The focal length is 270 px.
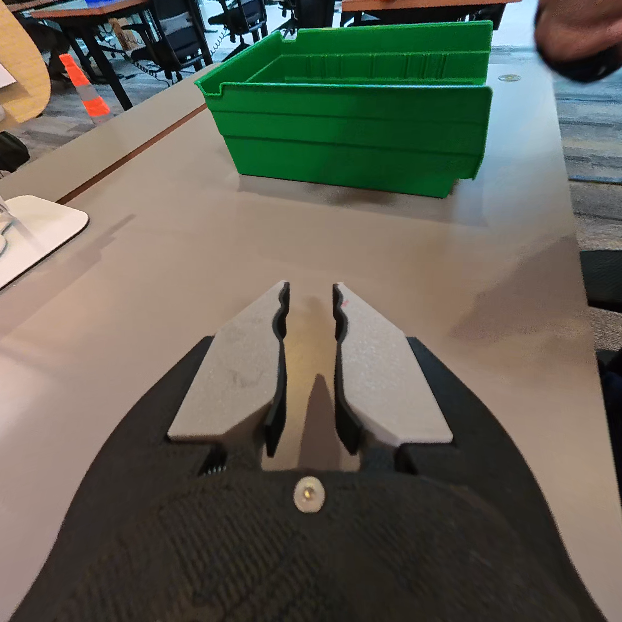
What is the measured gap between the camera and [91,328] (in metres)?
0.23

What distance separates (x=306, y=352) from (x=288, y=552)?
160mm

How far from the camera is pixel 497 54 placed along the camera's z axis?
8.854 ft

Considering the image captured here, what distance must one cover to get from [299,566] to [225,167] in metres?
0.43

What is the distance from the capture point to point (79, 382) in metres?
0.21

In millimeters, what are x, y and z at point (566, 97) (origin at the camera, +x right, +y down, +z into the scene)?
(1987, -1667, 2051)

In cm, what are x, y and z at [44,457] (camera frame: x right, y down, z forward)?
(-17.5, 9.6, 17.7)

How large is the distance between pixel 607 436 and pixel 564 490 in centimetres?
4.5

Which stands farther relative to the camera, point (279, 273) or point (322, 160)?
point (322, 160)

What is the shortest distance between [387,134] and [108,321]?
309 millimetres

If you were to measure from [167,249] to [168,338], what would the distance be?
115mm

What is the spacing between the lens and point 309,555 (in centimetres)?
4.3

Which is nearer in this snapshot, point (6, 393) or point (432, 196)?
point (6, 393)

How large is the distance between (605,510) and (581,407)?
2.10 inches

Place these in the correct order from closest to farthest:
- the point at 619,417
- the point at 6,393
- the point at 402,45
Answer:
the point at 6,393 → the point at 619,417 → the point at 402,45

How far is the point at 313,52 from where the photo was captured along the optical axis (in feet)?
1.24

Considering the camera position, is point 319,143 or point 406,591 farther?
point 319,143

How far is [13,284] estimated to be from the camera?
277 millimetres

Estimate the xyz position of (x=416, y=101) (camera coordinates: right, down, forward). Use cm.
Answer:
(8.9, -17.6, 22.2)

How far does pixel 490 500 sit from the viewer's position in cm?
5.3

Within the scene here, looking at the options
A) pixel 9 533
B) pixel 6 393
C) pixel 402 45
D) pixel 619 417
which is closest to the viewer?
pixel 9 533

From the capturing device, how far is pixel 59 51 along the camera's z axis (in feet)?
10.45

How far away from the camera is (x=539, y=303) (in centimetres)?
20.8
